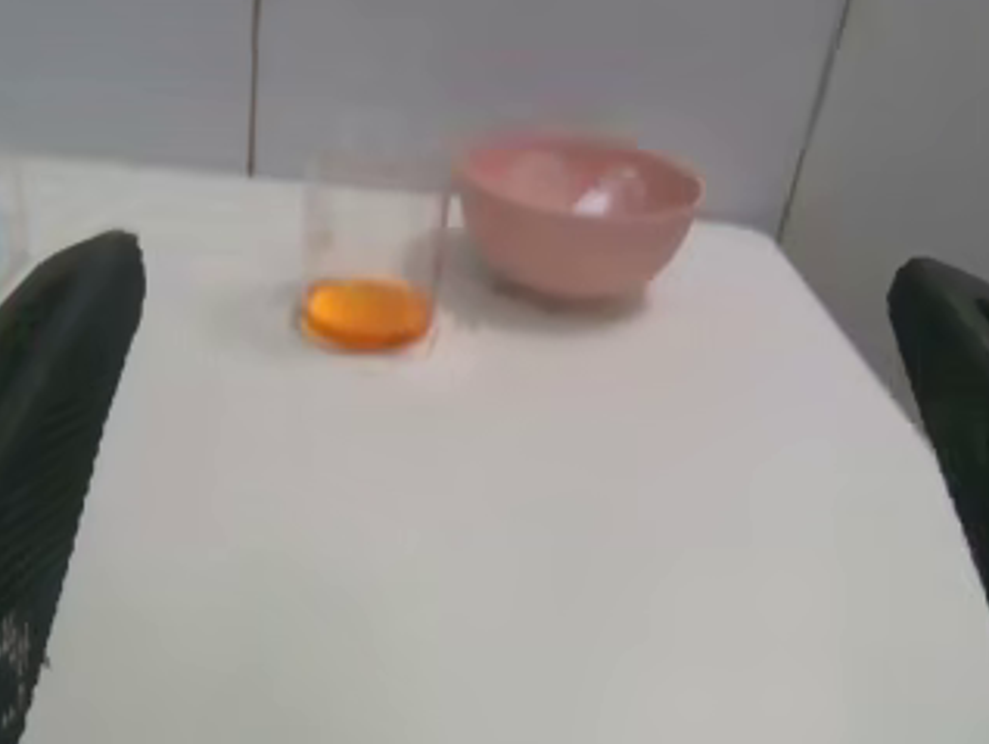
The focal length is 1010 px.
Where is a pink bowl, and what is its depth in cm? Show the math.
Pixel: (580, 238)
Edge pixels: (464, 219), (691, 219)
Apparent span = 691 − 464 = 227 px
Actual span ≈ 12.6 cm
Depth = focal length × actual span / apparent span = 1010 × 12.6 / 227 = 56.1 cm
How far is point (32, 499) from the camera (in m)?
0.09
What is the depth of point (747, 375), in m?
0.55
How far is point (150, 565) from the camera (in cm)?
37.2
